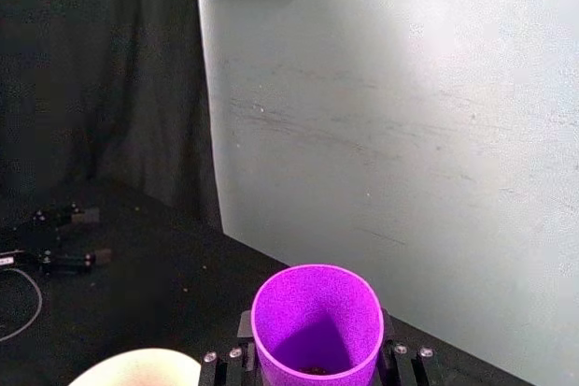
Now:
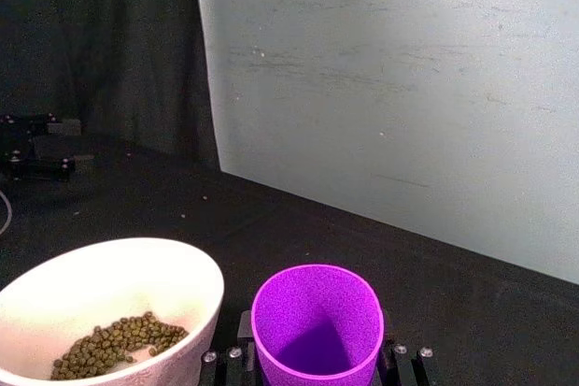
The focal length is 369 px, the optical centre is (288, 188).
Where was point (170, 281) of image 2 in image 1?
[175, 384]
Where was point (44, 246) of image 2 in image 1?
[66, 319]
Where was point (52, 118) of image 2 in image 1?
[75, 209]
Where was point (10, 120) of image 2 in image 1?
[41, 216]
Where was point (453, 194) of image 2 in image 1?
[430, 255]
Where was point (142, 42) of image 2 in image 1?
[151, 95]
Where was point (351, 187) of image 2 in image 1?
[340, 237]
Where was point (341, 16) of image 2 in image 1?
[334, 87]
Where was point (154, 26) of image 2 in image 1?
[163, 81]
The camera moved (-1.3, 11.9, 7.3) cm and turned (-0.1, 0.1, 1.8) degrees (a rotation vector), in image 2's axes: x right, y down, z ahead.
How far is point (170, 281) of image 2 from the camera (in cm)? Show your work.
Match in image 1: (175, 384)
Lens distortion: small
With the camera's turn undone = (175, 384) rotated by (0.1, -0.1, -1.8) degrees = (181, 387)
Parallax in y = 387 − 281 = 106 px
Pixels from centre = 387 − 188 = 199 px
Depth = (focal length × move down − pixels from centre × move ahead) ÷ parallax = (369 × 11.9 − 199 × 7.3) ÷ 106 = (4391.1 − 1452.7) ÷ 106 = 2938.4 ÷ 106 = 27.7 cm
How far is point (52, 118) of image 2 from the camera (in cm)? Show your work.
Match in image 1: (75, 209)
Lens distortion: small
With the camera's turn undone = (75, 209) rotated by (0.1, -0.1, -1.8) degrees = (75, 215)
Parallax in y = 215 − 118 = 97 px
Pixels from centre = 215 − 188 = 27 px
Depth = (focal length × move down − pixels from centre × move ahead) ÷ parallax = (369 × 11.9 − 27 × 7.3) ÷ 97 = (4391.1 − 197.1) ÷ 97 = 4194 ÷ 97 = 43.2 cm
